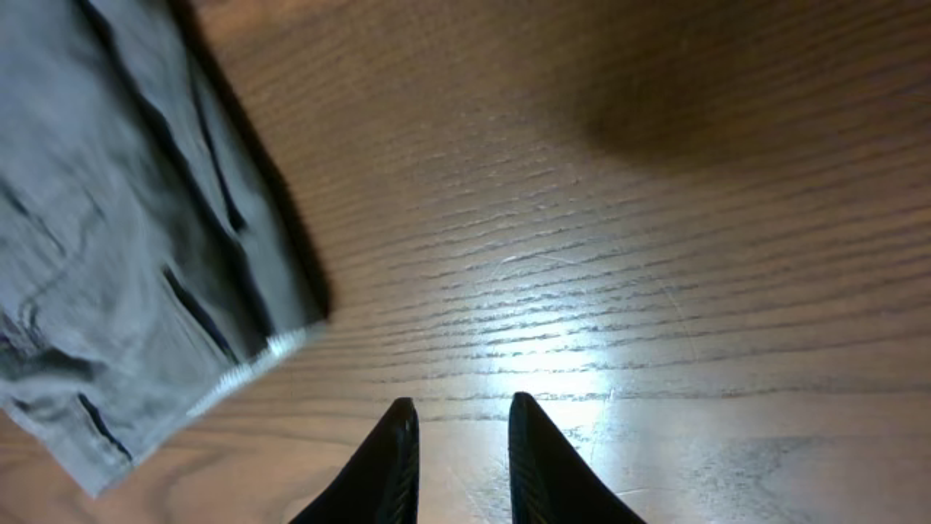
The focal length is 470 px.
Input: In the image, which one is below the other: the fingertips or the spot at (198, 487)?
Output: The spot at (198, 487)
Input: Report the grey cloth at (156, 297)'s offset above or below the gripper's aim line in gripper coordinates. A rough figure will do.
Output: 4cm down
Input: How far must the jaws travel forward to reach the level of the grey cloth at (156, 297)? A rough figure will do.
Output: About 12cm
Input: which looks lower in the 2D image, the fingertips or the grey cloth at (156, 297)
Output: The fingertips
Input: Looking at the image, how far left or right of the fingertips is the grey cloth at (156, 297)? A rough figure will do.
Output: 15cm to the left
